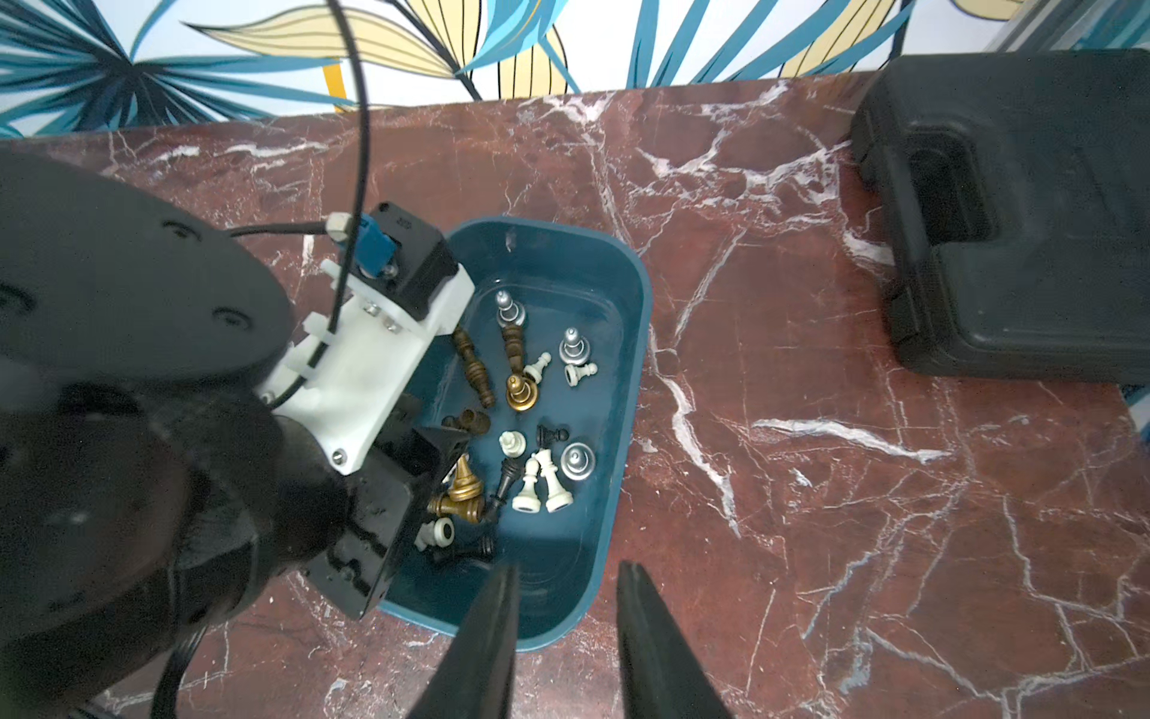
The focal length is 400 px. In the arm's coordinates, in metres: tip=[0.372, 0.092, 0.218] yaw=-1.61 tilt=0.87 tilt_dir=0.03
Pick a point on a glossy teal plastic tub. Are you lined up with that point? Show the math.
Glossy teal plastic tub: at (572, 273)
Spot straight below the gripper: (588, 555)
Gap right in the image ≈ -0.010 m
Gap up in the image ≈ 0.200 m
Image right, in the arm's axes = (cos(yaw), sin(yaw)) = (cos(-1.61), sin(-1.61)) = (-0.039, -0.999)
Image up, in the arm's axes = (-sin(yaw), cos(yaw)) = (0.999, -0.039)
Move = gap right × image right + gap up × image up = -0.010 × (-0.039, -0.999) + 0.200 × (0.999, -0.039) = (0.200, 0.002) m
Goal = tip + move = (0.372, 0.092) + (0.200, 0.002) = (0.572, 0.094) m
Length of the move = √(0.200² + 0.002²) = 0.200 m
Lined up (within 0.02 m)? 0.200 ≥ 0.02, so no
